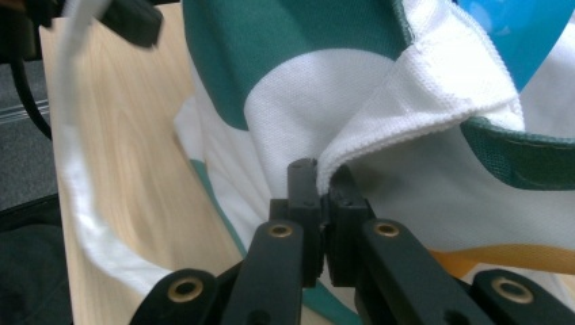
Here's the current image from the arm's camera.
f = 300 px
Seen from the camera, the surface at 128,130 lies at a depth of 30.5 centimetres.
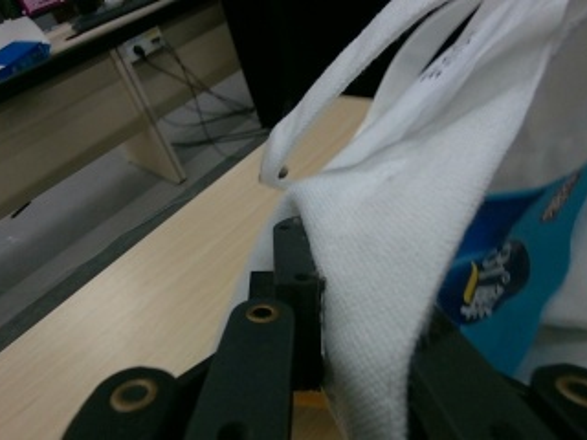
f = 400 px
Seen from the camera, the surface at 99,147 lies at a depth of 165.5 centimetres.
